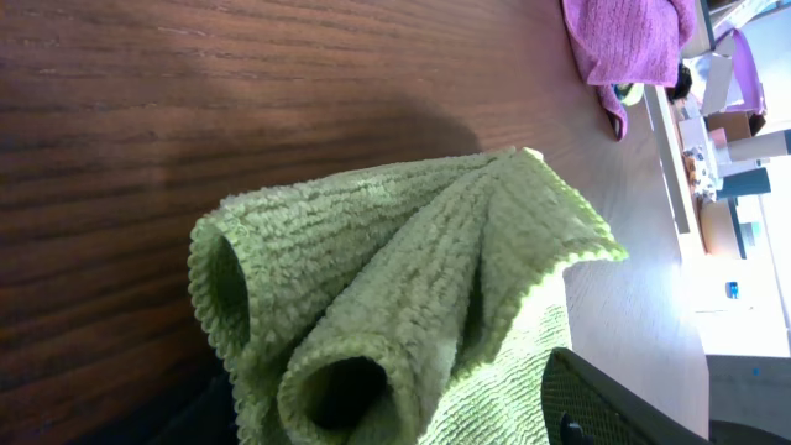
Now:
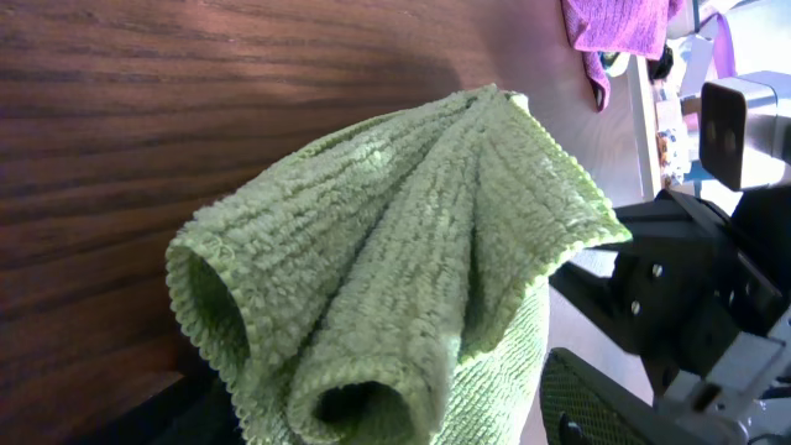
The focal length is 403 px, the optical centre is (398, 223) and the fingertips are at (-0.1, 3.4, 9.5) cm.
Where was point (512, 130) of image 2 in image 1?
[520, 170]
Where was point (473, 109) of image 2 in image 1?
[491, 164]
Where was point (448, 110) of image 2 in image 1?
[467, 164]
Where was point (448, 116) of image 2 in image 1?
[466, 169]
